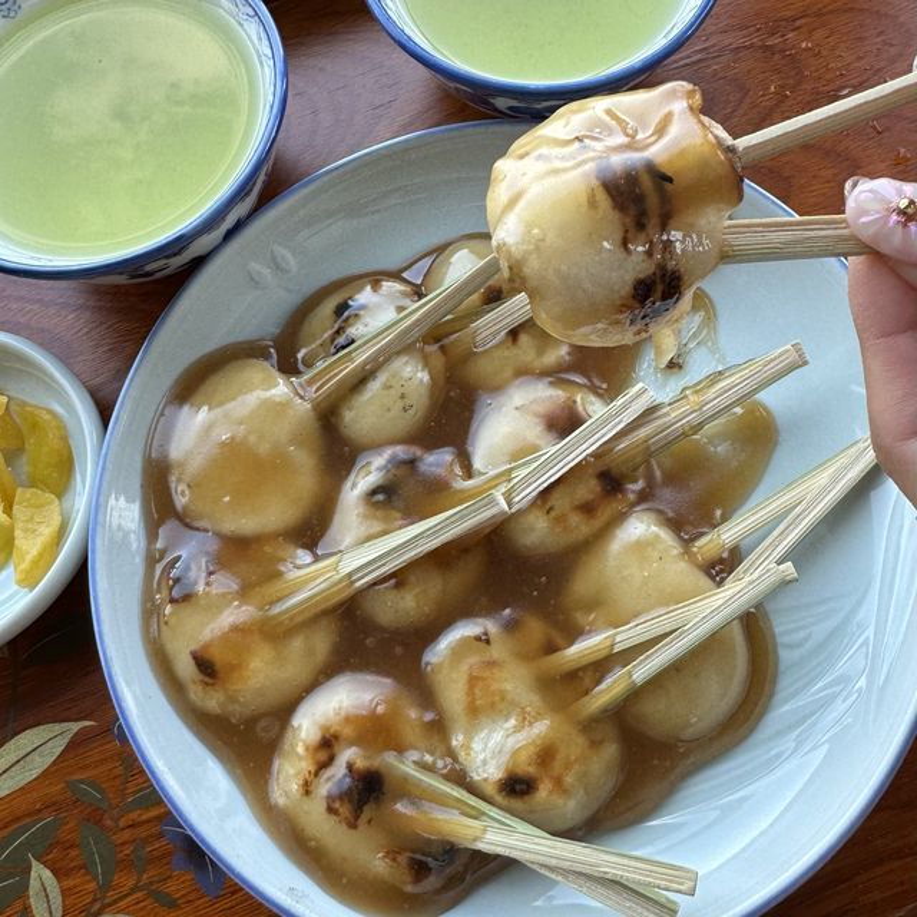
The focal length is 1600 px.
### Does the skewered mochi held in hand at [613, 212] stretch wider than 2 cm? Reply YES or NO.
YES.

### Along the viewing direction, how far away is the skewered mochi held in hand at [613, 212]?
28.9 cm.

